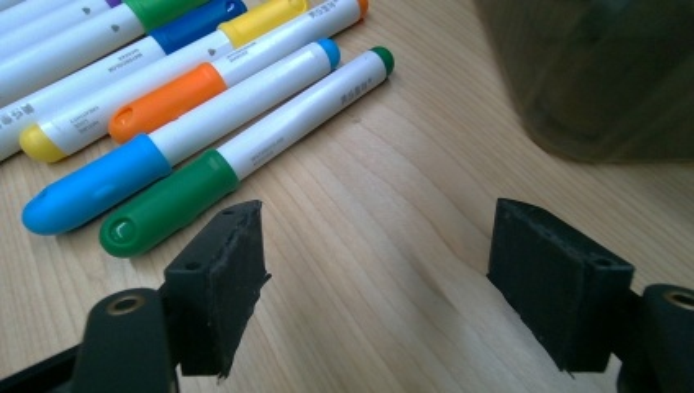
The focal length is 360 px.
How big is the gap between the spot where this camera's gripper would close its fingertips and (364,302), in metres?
0.030

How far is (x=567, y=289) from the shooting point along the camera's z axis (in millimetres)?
69

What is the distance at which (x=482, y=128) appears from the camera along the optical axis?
155mm

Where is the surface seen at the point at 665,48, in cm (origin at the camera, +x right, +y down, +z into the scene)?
(9.2, -4.3, 10.2)

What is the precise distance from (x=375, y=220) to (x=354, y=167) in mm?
24

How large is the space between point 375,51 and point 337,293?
107 mm

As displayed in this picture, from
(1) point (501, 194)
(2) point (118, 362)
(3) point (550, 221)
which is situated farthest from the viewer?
(1) point (501, 194)

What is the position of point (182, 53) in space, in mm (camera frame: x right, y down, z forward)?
(-71, -62, 154)

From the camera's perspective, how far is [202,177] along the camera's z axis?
12.6 cm

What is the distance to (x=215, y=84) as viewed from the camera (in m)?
0.148

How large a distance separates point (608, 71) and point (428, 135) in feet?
0.212

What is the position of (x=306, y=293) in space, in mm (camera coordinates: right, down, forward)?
(-13, 33, 119)

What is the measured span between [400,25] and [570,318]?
0.165 m

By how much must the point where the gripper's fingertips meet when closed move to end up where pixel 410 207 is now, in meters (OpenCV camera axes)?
(0.015, -0.003, 0.024)

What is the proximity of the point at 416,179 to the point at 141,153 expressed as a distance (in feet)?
0.341

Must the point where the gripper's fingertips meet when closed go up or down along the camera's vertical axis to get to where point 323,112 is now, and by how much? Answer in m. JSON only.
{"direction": "up", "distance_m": 0.042}

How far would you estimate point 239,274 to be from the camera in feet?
0.255

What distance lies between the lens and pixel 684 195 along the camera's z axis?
0.143 metres

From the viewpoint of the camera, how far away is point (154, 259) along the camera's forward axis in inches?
4.84

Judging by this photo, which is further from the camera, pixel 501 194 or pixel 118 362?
pixel 501 194

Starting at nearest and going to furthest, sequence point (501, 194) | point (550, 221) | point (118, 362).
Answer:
point (118, 362), point (550, 221), point (501, 194)

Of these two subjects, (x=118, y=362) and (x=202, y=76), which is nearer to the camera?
(x=118, y=362)

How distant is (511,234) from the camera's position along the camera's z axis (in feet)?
0.288

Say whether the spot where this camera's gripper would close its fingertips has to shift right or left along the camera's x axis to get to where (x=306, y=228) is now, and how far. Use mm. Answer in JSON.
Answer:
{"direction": "left", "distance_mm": 23}

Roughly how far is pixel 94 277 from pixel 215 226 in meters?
0.071

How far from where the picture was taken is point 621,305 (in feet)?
0.214
